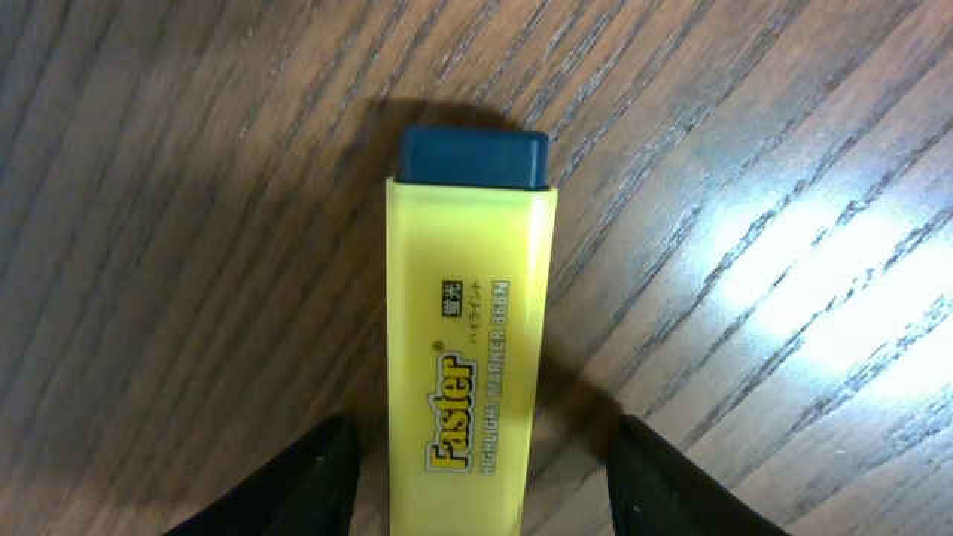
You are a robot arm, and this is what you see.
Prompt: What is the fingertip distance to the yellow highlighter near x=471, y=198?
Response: 2.0 inches

